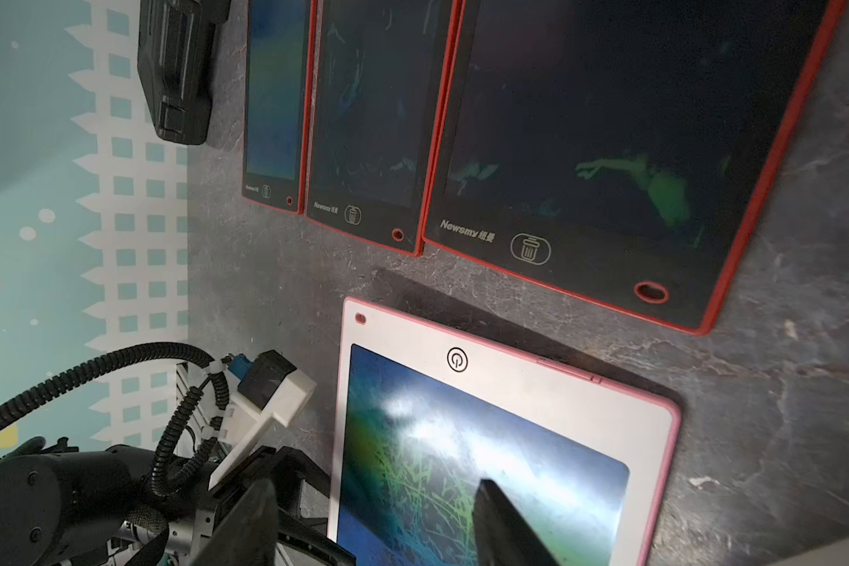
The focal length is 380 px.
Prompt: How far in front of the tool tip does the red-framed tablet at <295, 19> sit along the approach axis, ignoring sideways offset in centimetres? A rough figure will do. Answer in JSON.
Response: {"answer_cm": 35}

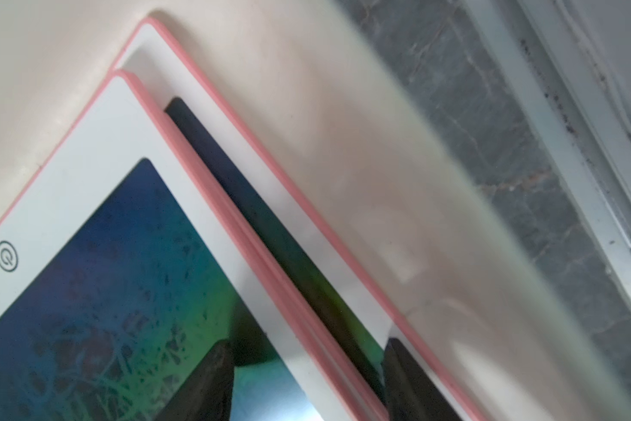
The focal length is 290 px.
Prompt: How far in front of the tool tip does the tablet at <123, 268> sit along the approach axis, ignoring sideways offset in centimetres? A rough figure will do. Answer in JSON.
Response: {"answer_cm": 2}

